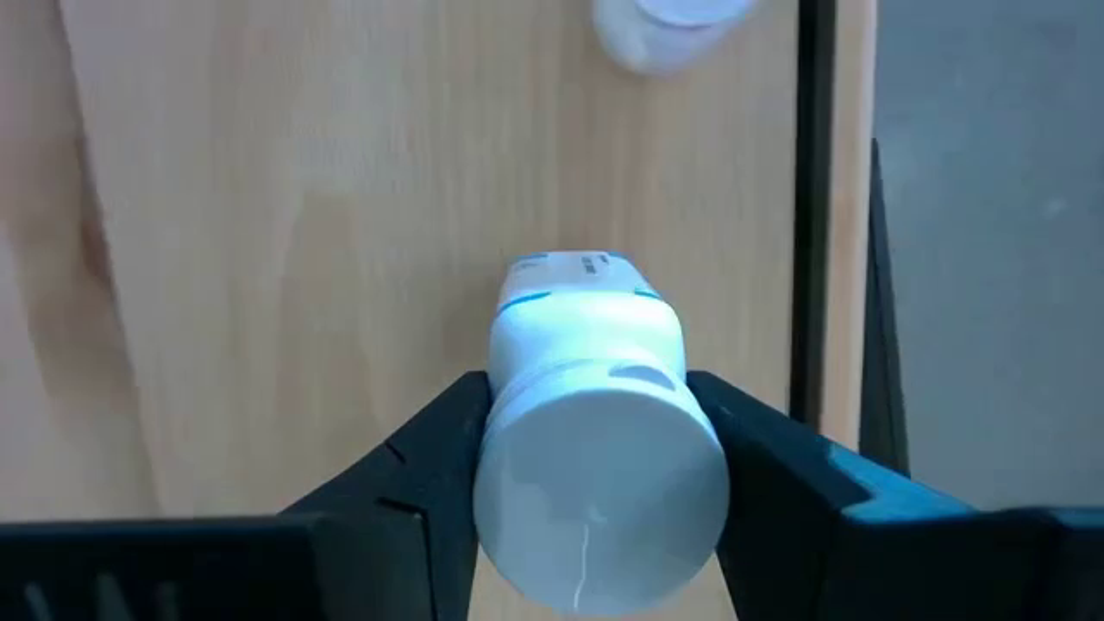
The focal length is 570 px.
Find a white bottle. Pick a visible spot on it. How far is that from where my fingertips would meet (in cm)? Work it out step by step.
Where the fingertips would meet: at (604, 409), depth ≈ 10.9 cm
White bottle: at (604, 471), depth ≈ 7.7 cm
Forward = object depth − fingertip depth = 7.7 − 10.9 = -3.2 cm
Right of the fingertips ≈ -0.3 cm
Down from the fingertips ≈ 0.3 cm
Distance = √(forward² + right² + down²) = √((-3.2)² + (-0.3)² + 0.3²) = 3.2 cm
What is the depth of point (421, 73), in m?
0.143
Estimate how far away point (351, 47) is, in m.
0.142
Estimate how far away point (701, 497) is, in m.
0.078
